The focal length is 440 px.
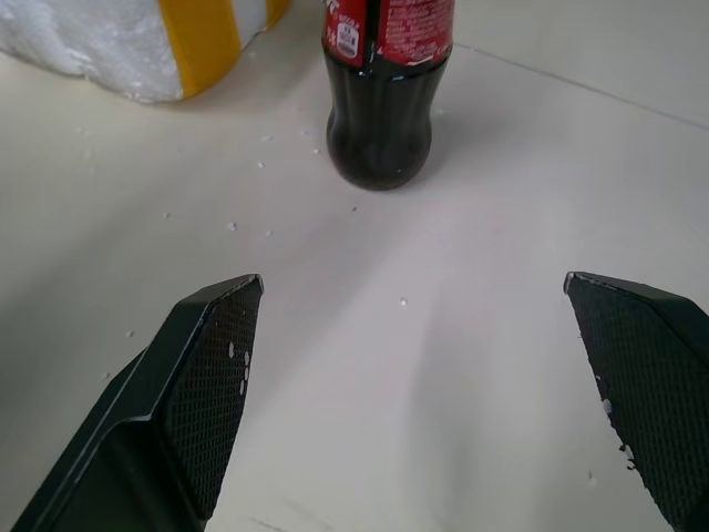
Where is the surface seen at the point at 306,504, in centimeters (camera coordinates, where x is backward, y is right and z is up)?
(-17.2, -1.7, -9.5)

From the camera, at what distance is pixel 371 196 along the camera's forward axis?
0.251 meters

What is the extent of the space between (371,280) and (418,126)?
0.268 feet

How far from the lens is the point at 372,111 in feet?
0.666

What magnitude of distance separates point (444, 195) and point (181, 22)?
0.560ft

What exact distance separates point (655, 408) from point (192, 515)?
0.076 meters

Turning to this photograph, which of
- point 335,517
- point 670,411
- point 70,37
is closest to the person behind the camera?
point 670,411

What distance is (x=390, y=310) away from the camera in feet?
0.713

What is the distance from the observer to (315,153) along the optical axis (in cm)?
26.6

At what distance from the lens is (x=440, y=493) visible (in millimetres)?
177

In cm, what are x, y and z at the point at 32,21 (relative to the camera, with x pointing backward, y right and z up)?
(-23.3, -17.2, 13.3)

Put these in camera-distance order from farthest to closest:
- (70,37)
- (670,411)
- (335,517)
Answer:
(70,37)
(335,517)
(670,411)

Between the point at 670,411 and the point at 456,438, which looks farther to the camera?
the point at 456,438

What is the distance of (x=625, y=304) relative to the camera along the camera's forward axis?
80 mm

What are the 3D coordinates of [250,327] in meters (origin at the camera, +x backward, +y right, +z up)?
(-0.093, -0.021, -0.013)

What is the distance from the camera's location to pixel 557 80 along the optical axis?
12.19 inches

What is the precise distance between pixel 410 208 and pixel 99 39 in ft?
0.612

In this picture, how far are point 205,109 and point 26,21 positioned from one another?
0.330 ft

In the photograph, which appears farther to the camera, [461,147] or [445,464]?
[461,147]

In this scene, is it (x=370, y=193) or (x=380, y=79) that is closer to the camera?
(x=380, y=79)

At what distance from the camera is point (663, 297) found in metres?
0.075

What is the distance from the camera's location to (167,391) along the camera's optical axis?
0.195ft
